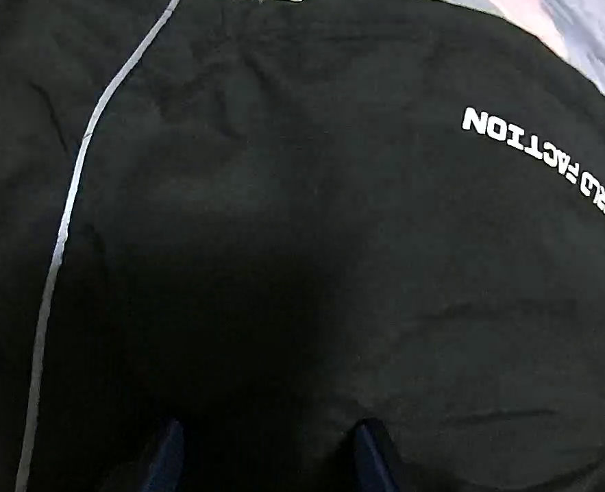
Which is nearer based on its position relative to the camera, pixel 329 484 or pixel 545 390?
pixel 329 484

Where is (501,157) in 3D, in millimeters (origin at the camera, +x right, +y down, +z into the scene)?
(72, -34, 140)

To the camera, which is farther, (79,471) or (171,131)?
(171,131)

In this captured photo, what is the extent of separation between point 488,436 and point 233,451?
0.085 m

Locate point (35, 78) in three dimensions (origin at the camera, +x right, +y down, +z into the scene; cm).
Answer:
(-10.1, -7.0, 13.3)

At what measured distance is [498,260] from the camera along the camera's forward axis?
13.6 centimetres

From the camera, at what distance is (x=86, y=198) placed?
12.6cm

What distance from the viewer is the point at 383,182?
13.5cm

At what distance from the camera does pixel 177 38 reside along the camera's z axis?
6.04 inches

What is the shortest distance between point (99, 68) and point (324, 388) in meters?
0.144

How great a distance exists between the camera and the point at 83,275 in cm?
11.8

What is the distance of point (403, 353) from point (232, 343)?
52 millimetres

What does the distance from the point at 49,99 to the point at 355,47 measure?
115 mm

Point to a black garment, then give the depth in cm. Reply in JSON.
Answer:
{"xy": [281, 206], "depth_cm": 12.8}

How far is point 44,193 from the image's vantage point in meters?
0.122

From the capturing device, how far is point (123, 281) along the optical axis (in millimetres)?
118

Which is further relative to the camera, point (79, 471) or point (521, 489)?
point (521, 489)

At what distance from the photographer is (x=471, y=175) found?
0.455 ft
